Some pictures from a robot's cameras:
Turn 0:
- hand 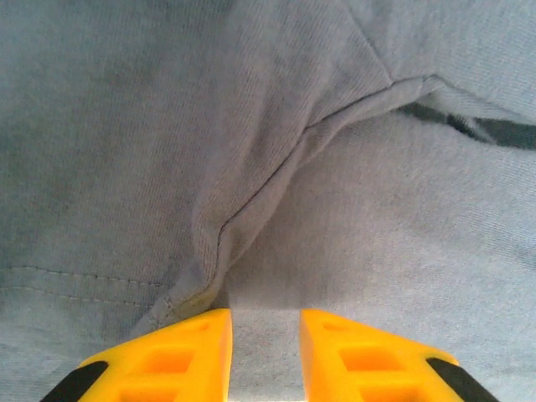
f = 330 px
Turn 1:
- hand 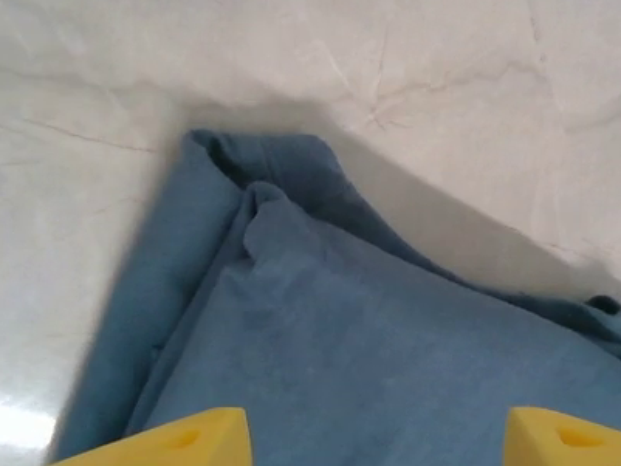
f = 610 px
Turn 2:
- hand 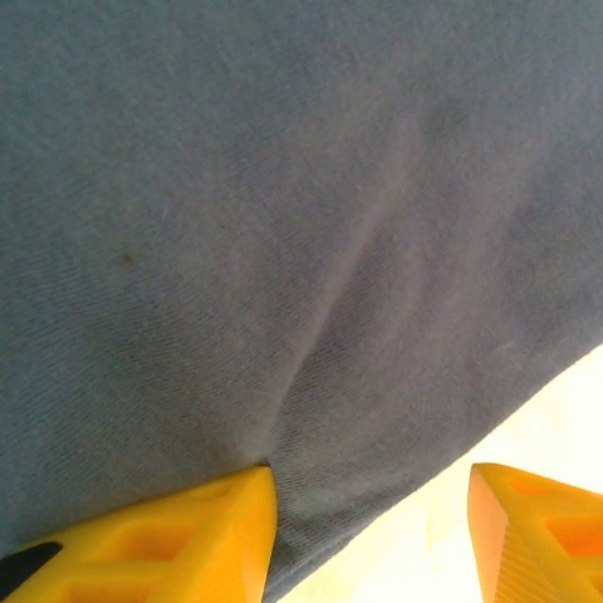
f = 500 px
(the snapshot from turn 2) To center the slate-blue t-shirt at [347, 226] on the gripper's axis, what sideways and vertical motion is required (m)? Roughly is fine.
Jog 0.00 m left and 0.05 m up.
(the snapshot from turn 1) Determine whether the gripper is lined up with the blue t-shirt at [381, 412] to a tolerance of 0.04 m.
No
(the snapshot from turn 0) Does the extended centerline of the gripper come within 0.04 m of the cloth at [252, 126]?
No
